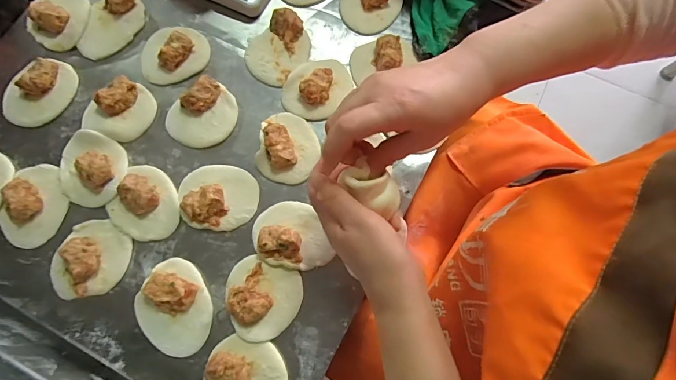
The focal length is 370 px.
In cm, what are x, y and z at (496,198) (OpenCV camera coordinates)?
(18.2, 1.0, 42.5)

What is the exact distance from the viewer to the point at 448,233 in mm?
511

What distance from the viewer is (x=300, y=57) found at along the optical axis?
1.672ft

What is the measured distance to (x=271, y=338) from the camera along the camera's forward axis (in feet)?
1.354

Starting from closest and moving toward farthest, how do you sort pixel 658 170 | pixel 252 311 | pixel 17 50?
pixel 658 170
pixel 252 311
pixel 17 50

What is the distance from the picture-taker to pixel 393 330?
0.273m

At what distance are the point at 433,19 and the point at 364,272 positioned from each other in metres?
0.386

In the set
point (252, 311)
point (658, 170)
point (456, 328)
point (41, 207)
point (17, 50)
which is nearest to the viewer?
point (658, 170)

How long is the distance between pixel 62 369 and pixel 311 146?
36.8cm

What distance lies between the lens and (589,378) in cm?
18.6

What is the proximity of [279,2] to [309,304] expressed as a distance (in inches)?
16.75

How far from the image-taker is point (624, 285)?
0.200 meters

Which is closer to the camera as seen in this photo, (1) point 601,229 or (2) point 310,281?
(1) point 601,229

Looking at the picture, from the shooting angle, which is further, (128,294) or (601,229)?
(128,294)

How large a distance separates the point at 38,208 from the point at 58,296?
0.352ft

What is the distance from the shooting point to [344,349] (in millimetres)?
454

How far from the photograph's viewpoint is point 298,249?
1.390ft

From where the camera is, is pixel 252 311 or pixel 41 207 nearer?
pixel 252 311

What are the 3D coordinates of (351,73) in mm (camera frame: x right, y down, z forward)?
(18, -160, 511)

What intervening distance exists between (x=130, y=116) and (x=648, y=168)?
0.529 meters

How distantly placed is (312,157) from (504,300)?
0.286m

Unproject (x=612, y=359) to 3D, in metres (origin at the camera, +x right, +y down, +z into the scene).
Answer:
(0.136, 0.084, 0.184)

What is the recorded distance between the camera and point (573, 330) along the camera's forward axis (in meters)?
0.207
